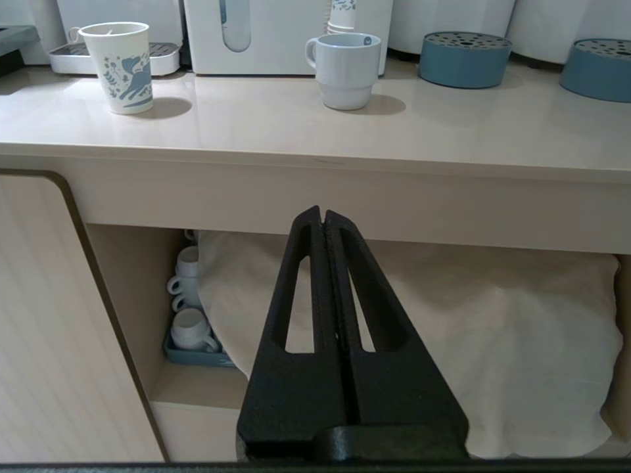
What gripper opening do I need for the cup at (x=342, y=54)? ~0.072 m
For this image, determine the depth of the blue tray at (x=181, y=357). ~0.813 m
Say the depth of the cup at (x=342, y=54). ~0.480 m
